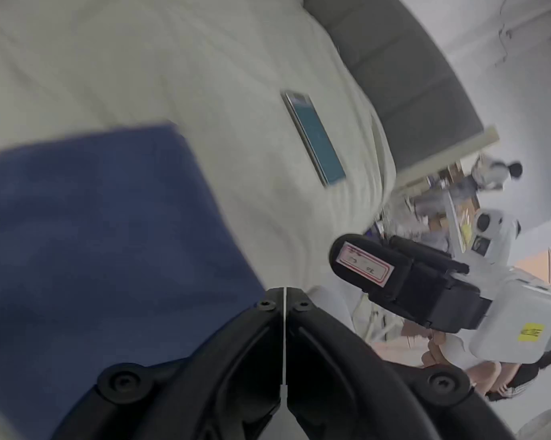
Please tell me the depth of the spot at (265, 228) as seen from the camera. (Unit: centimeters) 23.3cm
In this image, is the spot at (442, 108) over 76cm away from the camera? nope
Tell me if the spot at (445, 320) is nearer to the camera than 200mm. yep
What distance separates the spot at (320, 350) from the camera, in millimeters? 68mm
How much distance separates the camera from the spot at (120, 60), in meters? 0.144m
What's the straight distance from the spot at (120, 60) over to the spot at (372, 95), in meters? 0.598m
